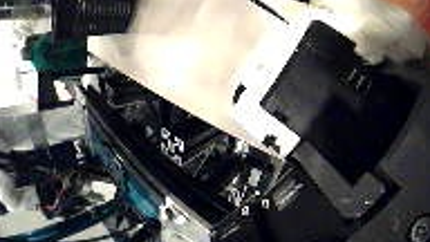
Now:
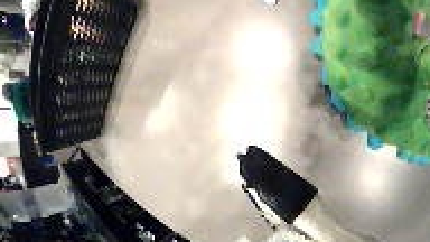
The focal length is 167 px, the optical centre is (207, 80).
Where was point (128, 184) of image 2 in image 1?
[158, 73]
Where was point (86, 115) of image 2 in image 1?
out of view
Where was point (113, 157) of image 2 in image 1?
[141, 45]
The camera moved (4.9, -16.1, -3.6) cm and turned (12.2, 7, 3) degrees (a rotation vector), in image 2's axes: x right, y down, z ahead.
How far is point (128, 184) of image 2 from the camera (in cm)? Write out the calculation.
Same point in image 1: (158, 73)
Lens distortion: too large to triangulate
Depth ~ 28.2 cm
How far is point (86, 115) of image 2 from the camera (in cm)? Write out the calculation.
Same point in image 1: out of view, so can't triangulate
Depth ~ 27.8 cm
